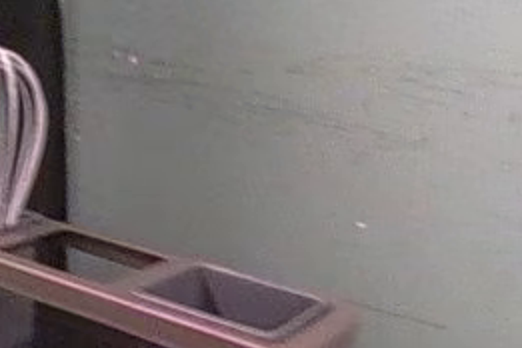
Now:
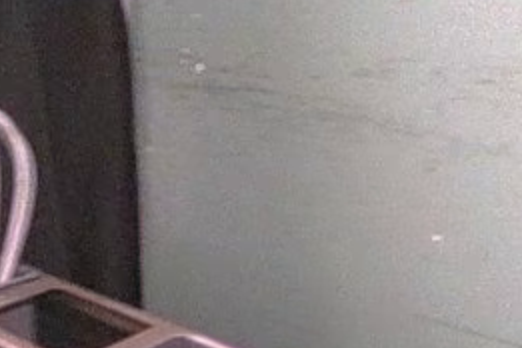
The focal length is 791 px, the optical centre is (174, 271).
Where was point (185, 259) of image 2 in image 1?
hidden
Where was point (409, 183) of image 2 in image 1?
[335, 173]
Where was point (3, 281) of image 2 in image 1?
[10, 222]
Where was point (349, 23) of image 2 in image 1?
[282, 20]
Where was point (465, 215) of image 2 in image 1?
[387, 203]
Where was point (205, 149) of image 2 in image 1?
[136, 139]
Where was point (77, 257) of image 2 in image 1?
hidden
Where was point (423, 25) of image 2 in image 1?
[352, 25]
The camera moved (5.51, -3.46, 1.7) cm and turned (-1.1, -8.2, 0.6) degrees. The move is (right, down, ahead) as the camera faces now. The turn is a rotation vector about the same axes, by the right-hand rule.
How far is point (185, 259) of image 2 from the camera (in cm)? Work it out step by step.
Same point in image 1: hidden, so can't triangulate
Estimated depth ~ 105.2 cm
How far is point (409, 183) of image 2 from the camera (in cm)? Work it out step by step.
Same point in image 1: (335, 173)
Lens distortion: small
Corrected for the turn = (335, 173) rotated by (1.1, 8.2, -0.6) degrees = (457, 151)
Disparity in x = 457 - 409 = 48 px
Pixels from centre = 457 - 174 = 283 px
Depth = (focal length * move right - pixels from centre * move ahead) / disparity = (791 * 5.51 - 283 * 1.7) / 48 = (4358.41 - 481.1) / 48 = 3877.31 / 48 = 80.8 cm
